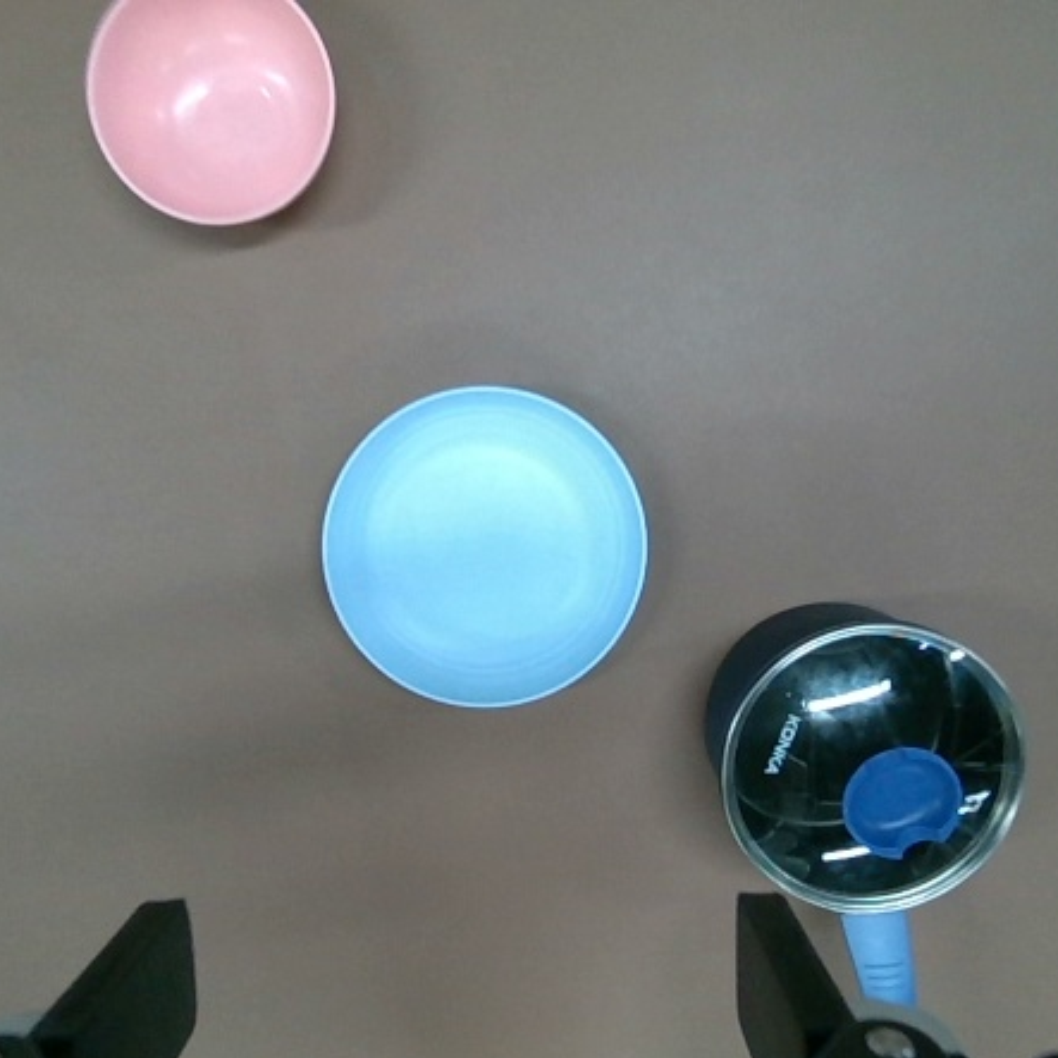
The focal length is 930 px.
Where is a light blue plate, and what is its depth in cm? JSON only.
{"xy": [486, 531], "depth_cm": 58.6}
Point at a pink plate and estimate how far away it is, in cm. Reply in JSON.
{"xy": [211, 94], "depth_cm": 53.4}
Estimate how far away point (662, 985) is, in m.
0.632
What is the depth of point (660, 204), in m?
0.553
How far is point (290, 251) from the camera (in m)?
0.562
